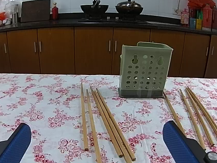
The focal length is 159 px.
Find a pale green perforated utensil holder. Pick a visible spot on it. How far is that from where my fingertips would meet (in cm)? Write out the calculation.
Where the fingertips would meet: pixel (96, 119), depth ≈ 13.1 cm
Pale green perforated utensil holder: pixel (143, 70), depth ≈ 40.1 cm
Ahead = object depth − fingertip depth = 40.1 − 13.1 = 27.0 cm
Right of the fingertips ≈ 12.1 cm
Down from the fingertips ≈ -5.5 cm
Straight-line distance = √(ahead² + right² + down²) = √(27.0² + 12.1² + (-5.5)²) = 30.1 cm
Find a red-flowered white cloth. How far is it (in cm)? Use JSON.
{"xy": [45, 106], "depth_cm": 38.1}
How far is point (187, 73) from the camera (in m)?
1.68
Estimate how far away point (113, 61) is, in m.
1.63
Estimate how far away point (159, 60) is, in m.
0.39
